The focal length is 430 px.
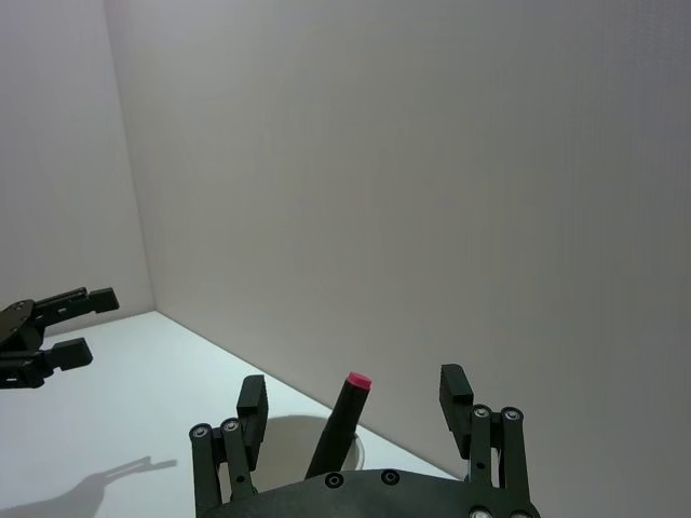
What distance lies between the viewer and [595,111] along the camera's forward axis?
22.1 centimetres

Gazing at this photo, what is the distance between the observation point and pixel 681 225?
204mm

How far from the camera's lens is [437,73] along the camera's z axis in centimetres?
28.7

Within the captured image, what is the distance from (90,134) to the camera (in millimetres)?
741

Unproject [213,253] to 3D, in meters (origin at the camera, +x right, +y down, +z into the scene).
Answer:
(-0.189, -0.009, 0.626)

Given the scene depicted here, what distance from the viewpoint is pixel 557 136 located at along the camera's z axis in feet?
0.78

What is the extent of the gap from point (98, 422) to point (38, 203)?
1.409ft

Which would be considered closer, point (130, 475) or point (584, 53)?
point (584, 53)

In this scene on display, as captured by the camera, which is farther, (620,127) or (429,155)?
(429,155)

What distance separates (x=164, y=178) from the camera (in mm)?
702

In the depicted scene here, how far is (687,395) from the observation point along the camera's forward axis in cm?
21.8

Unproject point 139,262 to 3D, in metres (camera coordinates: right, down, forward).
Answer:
(-0.398, 0.007, 0.834)

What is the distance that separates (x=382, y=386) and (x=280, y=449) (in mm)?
162

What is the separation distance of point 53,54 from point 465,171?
2.415 ft

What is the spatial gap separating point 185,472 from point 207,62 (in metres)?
0.46

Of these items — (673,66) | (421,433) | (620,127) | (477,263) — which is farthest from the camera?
(421,433)

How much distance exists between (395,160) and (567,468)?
247 millimetres

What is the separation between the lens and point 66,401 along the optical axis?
552 millimetres

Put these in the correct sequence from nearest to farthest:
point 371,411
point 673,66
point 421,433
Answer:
1. point 673,66
2. point 421,433
3. point 371,411

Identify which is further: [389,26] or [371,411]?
[371,411]

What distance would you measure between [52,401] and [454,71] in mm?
620

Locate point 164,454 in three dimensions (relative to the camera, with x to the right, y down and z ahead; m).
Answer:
(-0.179, 0.198, 0.426)

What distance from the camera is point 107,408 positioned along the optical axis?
0.53 metres
